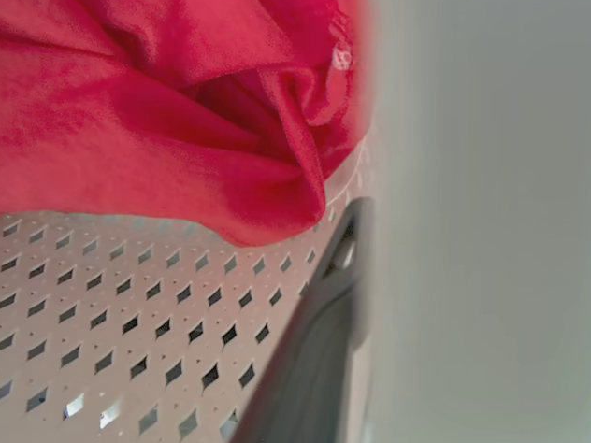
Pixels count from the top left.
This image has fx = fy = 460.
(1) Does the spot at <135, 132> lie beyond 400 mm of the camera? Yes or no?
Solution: No
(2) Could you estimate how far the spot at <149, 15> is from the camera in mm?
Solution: 187
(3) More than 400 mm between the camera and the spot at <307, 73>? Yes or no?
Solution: No
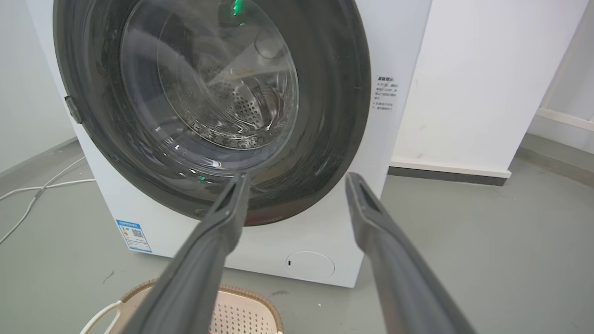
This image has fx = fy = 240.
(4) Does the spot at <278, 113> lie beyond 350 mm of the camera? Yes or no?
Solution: Yes
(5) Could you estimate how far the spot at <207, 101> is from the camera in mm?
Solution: 473
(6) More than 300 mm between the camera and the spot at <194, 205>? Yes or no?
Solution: Yes
